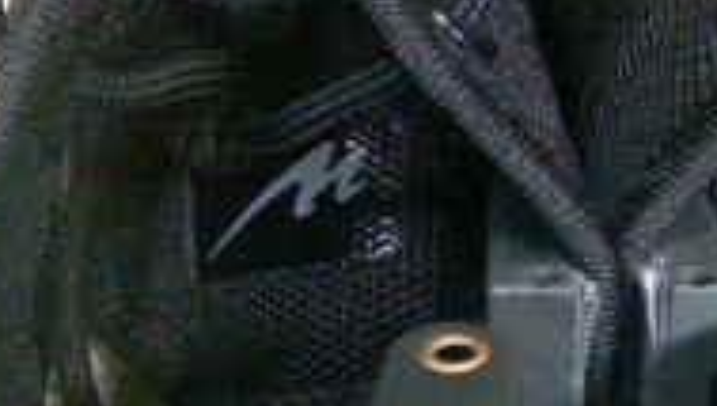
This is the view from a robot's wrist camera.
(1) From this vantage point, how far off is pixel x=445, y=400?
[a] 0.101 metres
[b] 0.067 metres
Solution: b
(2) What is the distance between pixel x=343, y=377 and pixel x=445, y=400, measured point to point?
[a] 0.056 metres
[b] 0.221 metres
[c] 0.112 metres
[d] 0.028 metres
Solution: d
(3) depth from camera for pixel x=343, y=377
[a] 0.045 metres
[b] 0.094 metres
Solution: b
